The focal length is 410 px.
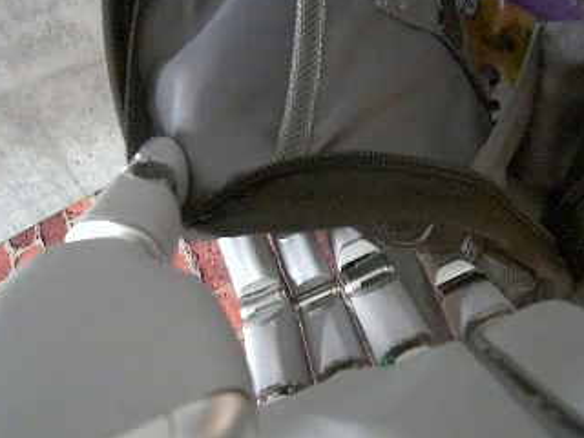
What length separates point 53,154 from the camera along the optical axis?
3.235 feet

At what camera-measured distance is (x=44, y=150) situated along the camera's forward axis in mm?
972

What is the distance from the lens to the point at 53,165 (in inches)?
39.39

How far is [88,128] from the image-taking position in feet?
3.258

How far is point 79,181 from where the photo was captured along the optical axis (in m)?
1.056

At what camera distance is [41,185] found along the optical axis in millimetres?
1014
